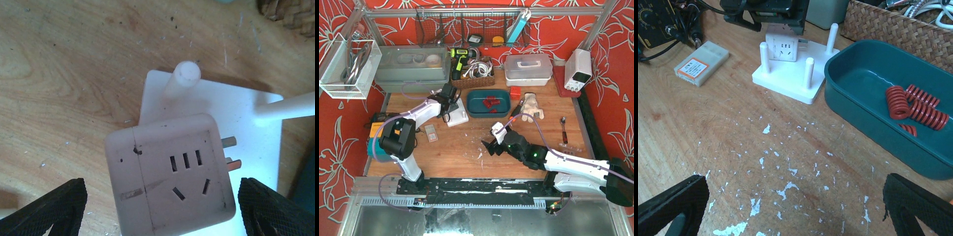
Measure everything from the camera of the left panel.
**sideways and vertical correction to aim the gripper at the socket cube at (167, 172)?**
Right 0.2 cm, up 1.1 cm

